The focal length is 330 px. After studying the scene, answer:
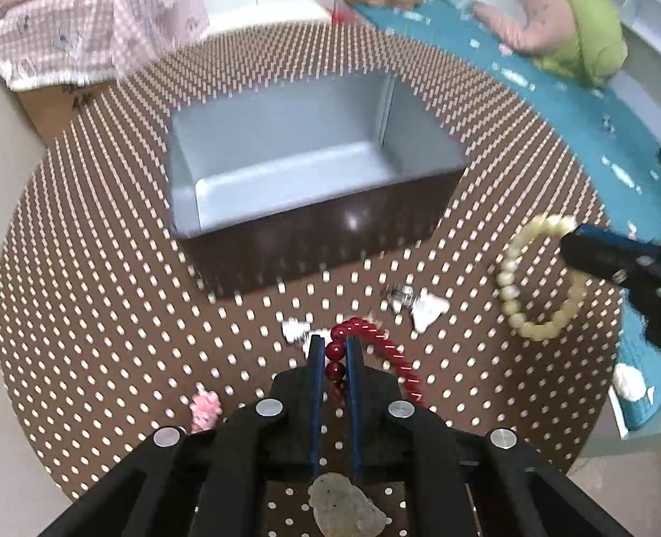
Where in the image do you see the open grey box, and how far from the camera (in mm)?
[283,160], 230 mm

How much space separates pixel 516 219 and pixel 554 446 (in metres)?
0.16

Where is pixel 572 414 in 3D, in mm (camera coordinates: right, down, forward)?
(152, 93, 154)

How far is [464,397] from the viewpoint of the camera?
6.39 inches

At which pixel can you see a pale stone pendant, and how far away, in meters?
(347, 511), 0.133 meters

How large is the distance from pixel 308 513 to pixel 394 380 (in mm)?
100

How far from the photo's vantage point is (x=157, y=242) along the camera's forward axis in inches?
7.88

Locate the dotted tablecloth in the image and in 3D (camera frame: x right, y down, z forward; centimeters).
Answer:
[95,304], at (-15.4, 2.4, 17.7)

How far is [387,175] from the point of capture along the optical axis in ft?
0.75

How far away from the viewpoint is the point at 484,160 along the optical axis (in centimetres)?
24.9

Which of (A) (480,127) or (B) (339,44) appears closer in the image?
(A) (480,127)

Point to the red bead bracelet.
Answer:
[379,342]

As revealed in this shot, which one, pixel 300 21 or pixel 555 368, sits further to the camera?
pixel 300 21

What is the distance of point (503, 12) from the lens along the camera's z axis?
977mm

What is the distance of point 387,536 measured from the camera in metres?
0.13

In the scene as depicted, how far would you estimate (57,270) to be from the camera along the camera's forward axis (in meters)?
0.18

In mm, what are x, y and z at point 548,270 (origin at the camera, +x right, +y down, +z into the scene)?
(157, 2, 203)

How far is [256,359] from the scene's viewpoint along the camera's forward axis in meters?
0.17

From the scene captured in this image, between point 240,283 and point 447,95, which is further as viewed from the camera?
point 447,95

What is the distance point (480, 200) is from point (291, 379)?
0.651 feet

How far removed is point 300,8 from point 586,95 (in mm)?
1289
